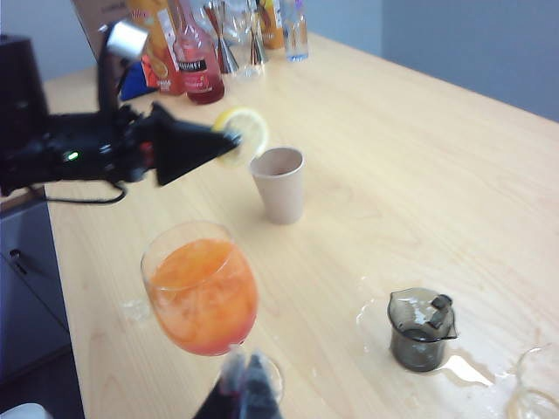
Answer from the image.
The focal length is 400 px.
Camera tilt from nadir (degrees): 50
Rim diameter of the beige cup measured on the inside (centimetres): 7
